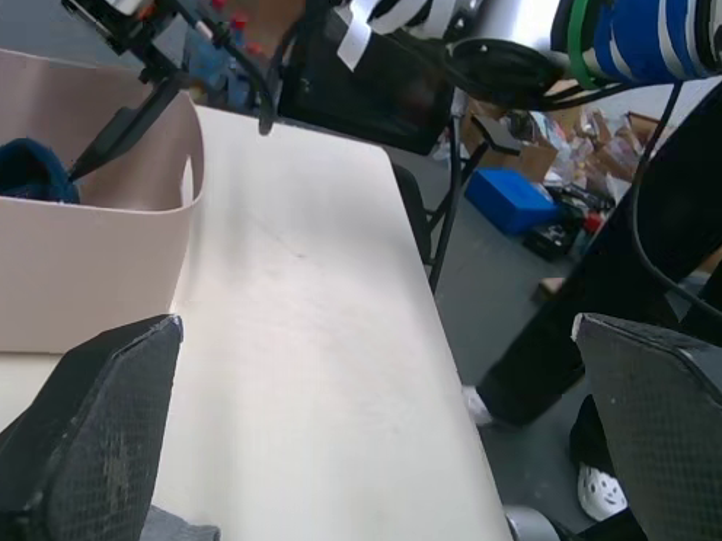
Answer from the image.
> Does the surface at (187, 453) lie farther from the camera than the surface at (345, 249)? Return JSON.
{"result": false}
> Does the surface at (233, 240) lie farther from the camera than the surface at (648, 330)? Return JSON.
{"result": true}
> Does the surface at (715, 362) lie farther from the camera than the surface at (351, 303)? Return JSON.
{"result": false}
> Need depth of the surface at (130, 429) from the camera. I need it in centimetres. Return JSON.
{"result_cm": 7.3}
